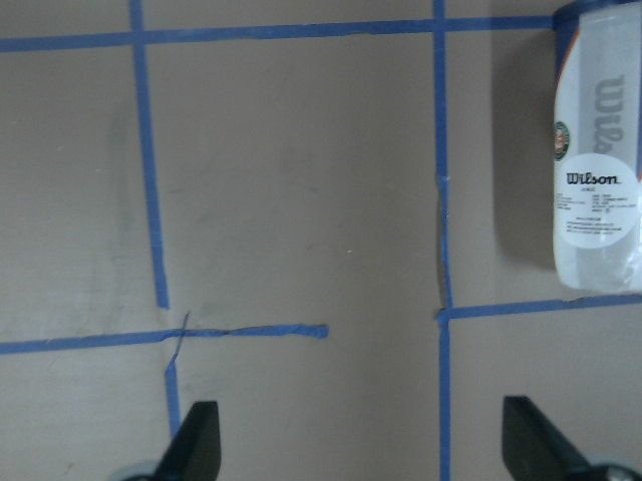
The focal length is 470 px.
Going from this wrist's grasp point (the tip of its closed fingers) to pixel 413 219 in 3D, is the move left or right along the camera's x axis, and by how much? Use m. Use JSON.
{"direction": "right", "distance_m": 0.065}

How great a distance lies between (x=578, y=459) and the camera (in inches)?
4.36

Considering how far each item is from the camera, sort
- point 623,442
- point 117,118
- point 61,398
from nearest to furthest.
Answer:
1. point 117,118
2. point 61,398
3. point 623,442

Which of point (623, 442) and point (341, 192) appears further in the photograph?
point (623, 442)

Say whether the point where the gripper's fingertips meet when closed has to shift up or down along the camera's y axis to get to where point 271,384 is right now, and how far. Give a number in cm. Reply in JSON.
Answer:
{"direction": "down", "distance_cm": 6.7}

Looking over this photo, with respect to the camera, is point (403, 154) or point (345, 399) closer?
point (403, 154)

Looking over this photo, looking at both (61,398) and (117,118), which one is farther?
(61,398)

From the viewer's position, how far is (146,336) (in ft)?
1.294

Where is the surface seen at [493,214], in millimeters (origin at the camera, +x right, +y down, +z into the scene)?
(146, -23, 398)

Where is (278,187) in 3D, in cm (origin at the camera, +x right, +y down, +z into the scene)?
(-3.6, -4.5, 38.3)

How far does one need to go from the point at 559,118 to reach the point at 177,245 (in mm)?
315

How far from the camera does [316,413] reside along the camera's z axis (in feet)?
1.359

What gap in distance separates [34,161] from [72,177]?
0.103ft

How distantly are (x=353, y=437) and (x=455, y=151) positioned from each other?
0.267m

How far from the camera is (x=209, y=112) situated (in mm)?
371

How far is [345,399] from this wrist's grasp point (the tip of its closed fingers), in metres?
0.267

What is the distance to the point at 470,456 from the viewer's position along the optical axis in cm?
43.0

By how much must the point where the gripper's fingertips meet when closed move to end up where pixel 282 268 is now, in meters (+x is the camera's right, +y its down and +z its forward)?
(-0.046, -0.036, 0.233)

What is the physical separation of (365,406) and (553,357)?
0.175m

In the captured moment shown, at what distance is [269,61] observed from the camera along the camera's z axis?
368 mm

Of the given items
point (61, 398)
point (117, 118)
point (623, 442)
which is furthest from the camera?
point (623, 442)

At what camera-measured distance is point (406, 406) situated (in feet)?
1.374

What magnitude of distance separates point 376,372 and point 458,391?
78 mm

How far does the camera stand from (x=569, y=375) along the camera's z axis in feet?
1.391

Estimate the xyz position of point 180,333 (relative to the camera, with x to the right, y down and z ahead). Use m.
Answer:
(-0.121, 0.077, 0.396)

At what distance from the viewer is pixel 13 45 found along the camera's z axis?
1.163 feet

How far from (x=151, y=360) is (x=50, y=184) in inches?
6.51
